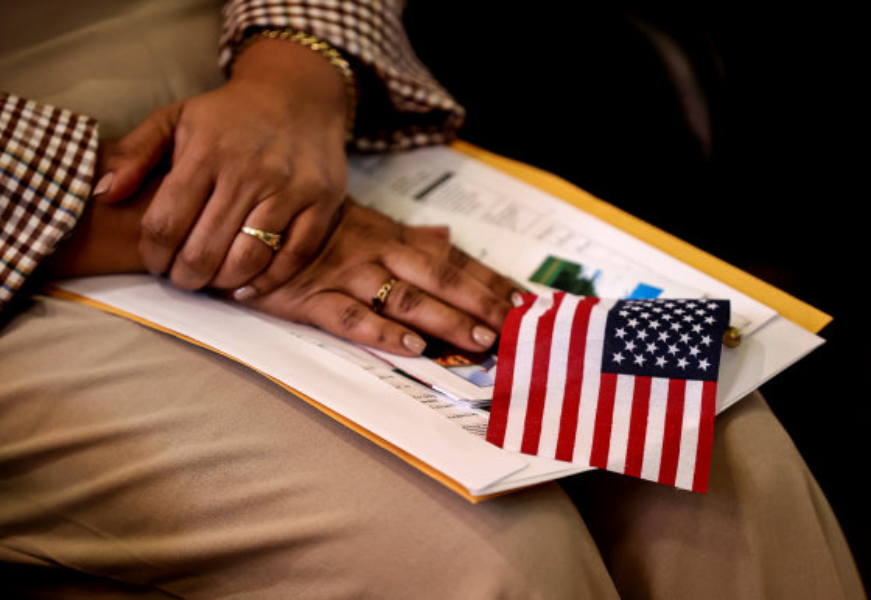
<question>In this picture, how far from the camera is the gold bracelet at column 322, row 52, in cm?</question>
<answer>Roughly 48.3 centimeters.</answer>
